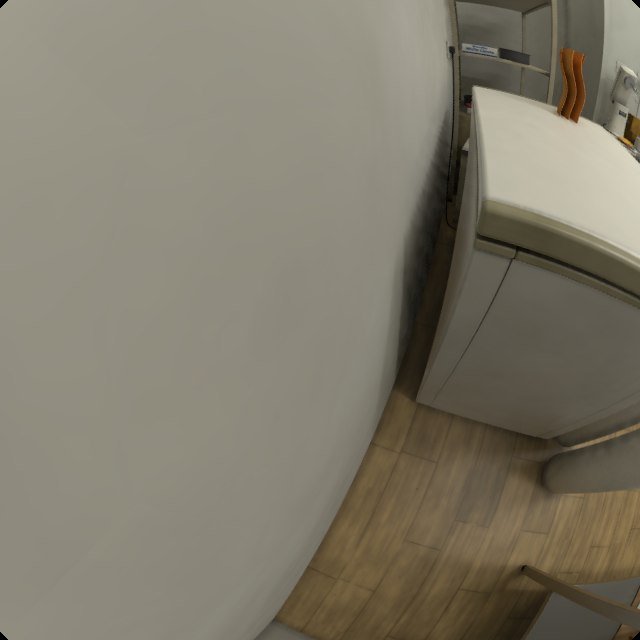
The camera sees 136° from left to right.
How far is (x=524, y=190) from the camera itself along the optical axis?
10.20 inches

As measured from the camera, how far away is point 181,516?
96 millimetres

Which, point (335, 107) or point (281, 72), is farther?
point (335, 107)

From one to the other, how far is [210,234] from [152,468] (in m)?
0.090

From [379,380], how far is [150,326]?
0.554 metres

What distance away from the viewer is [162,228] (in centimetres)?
6.5

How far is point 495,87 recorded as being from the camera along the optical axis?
4.396ft

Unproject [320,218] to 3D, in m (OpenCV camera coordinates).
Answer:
(0.000, -0.058, 0.146)

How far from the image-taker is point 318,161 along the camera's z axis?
0.413ft

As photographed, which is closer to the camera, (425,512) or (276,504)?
(276,504)

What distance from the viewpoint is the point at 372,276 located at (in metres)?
0.281

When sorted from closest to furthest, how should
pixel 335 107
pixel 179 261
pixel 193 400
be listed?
pixel 179 261 → pixel 193 400 → pixel 335 107

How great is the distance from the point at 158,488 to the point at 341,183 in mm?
191

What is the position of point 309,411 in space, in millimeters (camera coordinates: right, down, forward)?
(-9, 77, 218)

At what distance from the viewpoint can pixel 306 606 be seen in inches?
23.47

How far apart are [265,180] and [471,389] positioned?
75.8 cm

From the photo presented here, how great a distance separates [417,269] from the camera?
703 mm

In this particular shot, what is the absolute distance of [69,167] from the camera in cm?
3.4

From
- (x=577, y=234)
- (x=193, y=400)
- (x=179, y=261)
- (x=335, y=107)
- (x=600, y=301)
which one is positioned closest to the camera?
(x=179, y=261)

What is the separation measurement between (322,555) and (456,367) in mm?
820

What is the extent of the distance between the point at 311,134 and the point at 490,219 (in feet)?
0.835

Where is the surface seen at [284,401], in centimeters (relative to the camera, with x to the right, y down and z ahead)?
(-2.3, 5.3, 16.9)
